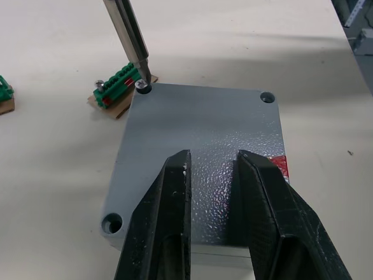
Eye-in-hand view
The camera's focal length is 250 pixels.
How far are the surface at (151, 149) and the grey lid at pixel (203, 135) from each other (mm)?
23 mm

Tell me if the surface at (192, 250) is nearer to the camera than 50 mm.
no

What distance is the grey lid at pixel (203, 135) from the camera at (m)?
0.11 m

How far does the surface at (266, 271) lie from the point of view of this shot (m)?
0.07 m

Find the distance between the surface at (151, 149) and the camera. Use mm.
105 mm

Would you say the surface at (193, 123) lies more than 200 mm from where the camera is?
no

